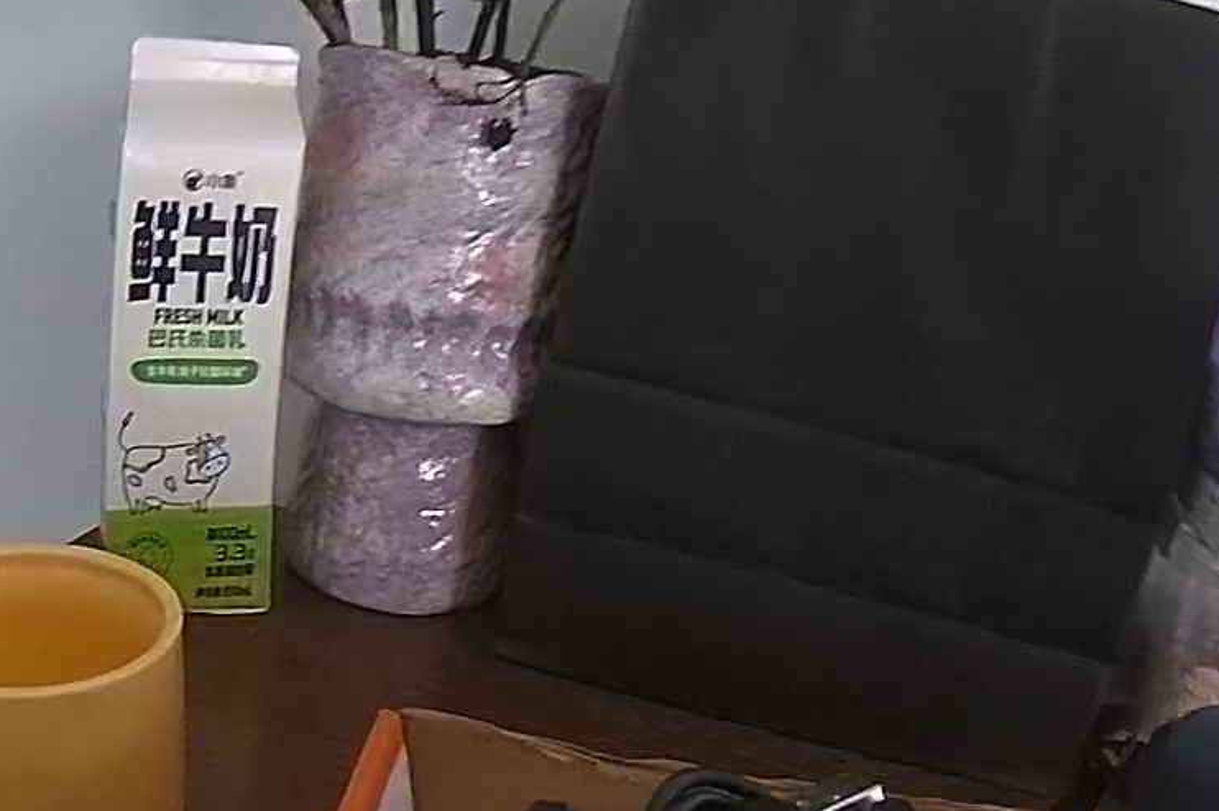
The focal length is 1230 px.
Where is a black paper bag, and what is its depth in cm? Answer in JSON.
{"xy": [897, 322], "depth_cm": 46.1}
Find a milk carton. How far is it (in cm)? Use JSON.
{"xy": [202, 322], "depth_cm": 44.0}
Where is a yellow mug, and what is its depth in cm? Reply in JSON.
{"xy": [18, 749], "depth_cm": 27.5}
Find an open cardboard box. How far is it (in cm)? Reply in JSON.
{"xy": [470, 782], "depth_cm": 32.7}
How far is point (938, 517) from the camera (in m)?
0.48
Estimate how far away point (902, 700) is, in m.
0.50
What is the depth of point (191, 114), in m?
0.41
